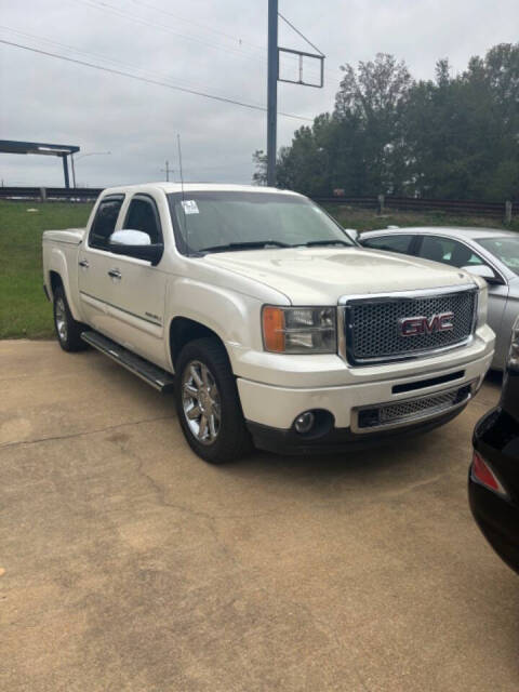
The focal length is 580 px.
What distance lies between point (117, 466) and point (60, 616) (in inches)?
57.4

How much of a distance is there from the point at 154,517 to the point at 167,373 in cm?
164

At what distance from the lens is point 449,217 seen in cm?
2364

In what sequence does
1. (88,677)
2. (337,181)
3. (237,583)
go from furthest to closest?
(337,181)
(237,583)
(88,677)

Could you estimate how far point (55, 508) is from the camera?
131 inches

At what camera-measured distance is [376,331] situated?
3.29 meters

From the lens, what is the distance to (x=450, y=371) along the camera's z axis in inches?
140

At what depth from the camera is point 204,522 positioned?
318cm

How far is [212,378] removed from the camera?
3.68 meters

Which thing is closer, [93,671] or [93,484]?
[93,671]

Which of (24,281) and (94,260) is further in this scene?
(24,281)

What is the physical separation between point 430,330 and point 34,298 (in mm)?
8536

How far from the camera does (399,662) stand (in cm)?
221

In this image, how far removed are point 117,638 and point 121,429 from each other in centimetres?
230

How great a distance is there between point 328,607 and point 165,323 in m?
2.36

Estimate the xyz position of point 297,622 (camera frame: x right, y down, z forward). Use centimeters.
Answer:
(16, 115, 242)

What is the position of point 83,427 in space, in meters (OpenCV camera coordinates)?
(-1.37, 0.64, 4.55)

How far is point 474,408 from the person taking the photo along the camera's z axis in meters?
5.05

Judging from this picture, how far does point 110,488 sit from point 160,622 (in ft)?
4.20

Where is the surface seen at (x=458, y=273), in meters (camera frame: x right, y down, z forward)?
(1.34, -0.49, 3.90)

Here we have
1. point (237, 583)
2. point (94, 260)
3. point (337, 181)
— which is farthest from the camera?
point (337, 181)

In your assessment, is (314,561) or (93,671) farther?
(314,561)

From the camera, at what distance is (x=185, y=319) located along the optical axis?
4047 mm
